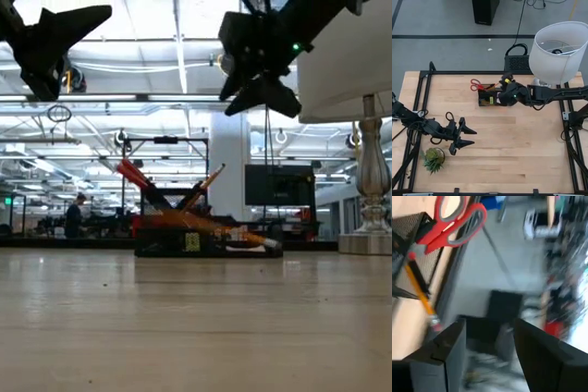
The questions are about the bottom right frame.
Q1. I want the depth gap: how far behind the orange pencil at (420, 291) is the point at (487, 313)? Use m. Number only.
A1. 2.33

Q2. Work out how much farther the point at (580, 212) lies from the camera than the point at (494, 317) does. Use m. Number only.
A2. 1.83

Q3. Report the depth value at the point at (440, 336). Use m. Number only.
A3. 0.08

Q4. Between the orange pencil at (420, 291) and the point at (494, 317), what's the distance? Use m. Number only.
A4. 2.27

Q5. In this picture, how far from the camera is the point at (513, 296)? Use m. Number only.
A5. 2.60

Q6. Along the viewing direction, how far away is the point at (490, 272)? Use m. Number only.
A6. 2.78

